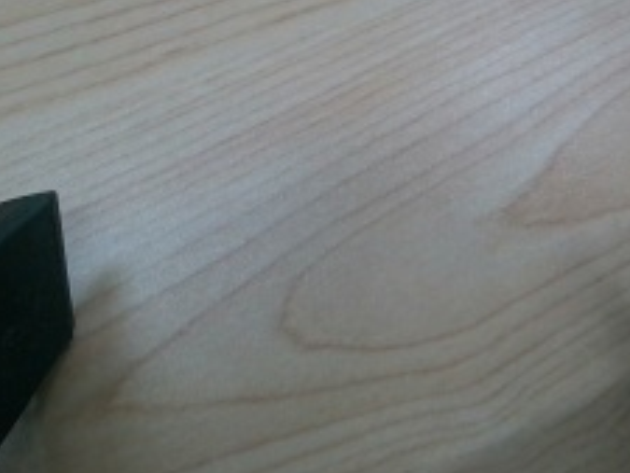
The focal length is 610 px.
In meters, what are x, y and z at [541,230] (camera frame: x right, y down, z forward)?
(0.039, -0.001, 0.104)

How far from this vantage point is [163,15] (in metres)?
0.12

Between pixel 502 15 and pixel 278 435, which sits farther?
pixel 502 15

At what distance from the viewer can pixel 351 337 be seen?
0.10m

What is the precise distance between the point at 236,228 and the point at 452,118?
4.5cm

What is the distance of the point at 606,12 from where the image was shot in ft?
0.40

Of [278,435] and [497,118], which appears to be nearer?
[278,435]

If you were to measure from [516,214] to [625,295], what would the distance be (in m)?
0.02

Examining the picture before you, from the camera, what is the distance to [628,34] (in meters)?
0.12

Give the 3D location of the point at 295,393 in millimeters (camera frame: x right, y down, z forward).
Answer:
(-3, 24, 93)

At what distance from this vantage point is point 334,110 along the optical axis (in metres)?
0.11

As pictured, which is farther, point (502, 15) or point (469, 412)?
point (502, 15)

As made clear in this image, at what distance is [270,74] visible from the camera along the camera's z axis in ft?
0.38

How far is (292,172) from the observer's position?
107mm

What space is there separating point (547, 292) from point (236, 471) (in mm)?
56

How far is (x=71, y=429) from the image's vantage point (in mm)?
91

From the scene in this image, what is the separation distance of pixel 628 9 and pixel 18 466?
13.8 cm

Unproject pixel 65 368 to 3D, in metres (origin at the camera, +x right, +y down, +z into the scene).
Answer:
(-0.038, 0.020, 0.094)

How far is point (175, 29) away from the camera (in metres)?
0.12
